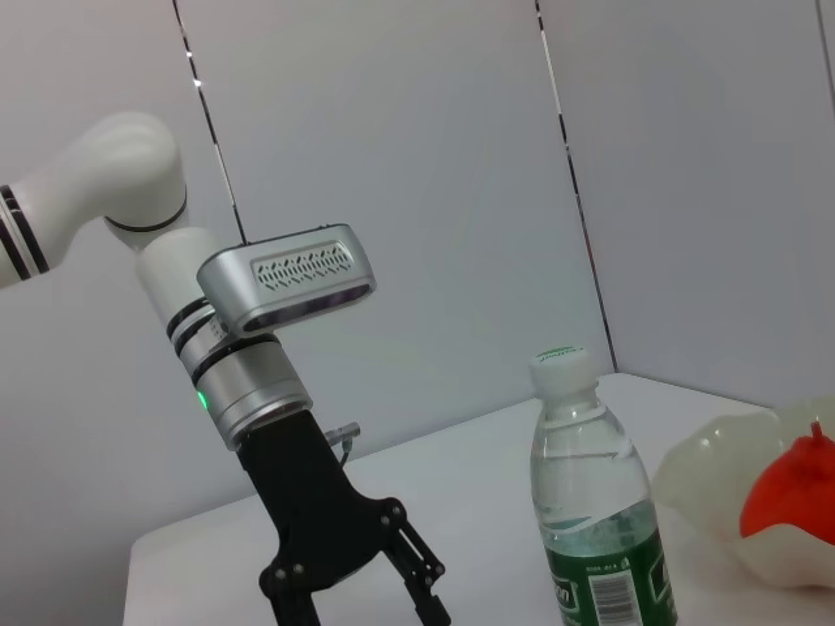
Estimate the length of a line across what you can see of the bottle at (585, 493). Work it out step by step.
Physical size ≈ 5.9 cm
Edges: (534, 505), (647, 479)
Apparent size = sqrt((647 - 534)^2 + (505 - 479)^2) = 116 px
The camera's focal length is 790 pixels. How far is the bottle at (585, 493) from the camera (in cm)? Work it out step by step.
Depth = focal length * physical size / apparent size = 790 * 5.9 / 116 = 40.2 cm
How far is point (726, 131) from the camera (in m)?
0.706
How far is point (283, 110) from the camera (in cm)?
86.6
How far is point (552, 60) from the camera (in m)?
0.944
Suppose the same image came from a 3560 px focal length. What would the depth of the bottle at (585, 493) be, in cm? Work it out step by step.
Depth = focal length * physical size / apparent size = 3560 * 5.9 / 116 = 181.1 cm
